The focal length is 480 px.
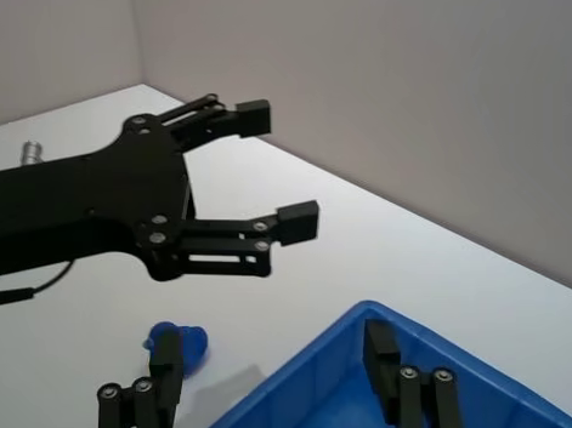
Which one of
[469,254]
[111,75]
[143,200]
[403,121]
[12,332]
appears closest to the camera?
[143,200]

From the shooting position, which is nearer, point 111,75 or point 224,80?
point 224,80

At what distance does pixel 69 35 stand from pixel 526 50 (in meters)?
0.727

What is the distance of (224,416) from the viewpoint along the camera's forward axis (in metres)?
0.298

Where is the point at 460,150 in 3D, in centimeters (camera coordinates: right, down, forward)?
(19.2, -7.0, 53.9)

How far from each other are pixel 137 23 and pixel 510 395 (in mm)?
872

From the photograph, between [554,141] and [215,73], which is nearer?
[554,141]

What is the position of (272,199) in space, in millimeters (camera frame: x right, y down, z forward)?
(-18, -19, 623)

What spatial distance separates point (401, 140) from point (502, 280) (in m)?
0.198

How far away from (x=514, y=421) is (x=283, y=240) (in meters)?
0.227

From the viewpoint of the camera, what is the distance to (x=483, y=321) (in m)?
0.463

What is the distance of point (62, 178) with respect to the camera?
0.208m

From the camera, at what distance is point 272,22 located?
25.69 inches

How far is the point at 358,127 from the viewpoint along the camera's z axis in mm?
629

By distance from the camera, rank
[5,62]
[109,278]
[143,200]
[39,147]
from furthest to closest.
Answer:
[5,62], [109,278], [39,147], [143,200]

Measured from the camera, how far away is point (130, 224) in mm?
193

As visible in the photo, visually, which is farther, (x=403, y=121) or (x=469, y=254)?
(x=403, y=121)

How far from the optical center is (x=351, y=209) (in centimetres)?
60.5

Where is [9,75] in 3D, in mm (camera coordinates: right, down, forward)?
(-473, -237, 789)

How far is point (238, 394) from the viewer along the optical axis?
395 millimetres

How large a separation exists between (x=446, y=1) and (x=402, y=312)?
1.017 feet

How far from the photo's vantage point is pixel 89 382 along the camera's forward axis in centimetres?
39.5

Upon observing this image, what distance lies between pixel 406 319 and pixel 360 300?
0.394 feet
